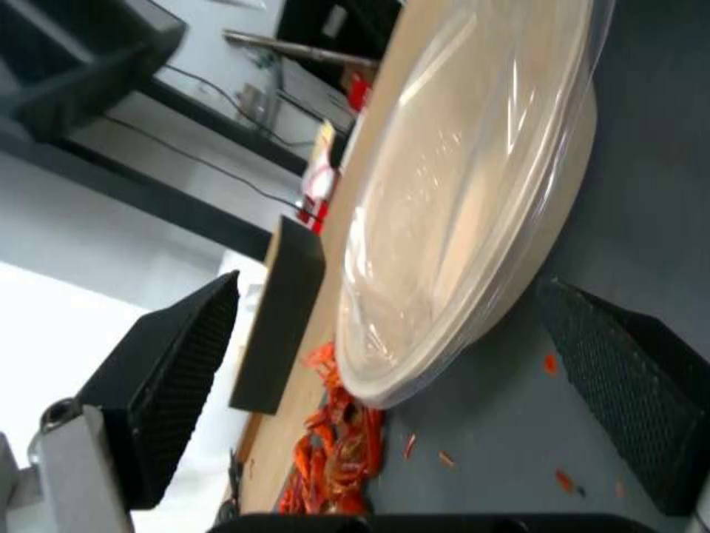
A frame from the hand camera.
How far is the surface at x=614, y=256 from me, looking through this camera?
Roughly 16.5 centimeters.
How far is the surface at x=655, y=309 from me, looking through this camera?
Roughly 14.5 centimeters.
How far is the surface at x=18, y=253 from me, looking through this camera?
Roughly 57.8 centimeters.
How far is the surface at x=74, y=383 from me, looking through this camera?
Roughly 64.9 centimeters.
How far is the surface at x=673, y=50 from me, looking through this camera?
Roughly 16.3 centimeters.
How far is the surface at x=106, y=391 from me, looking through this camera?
Roughly 7.6 centimeters.
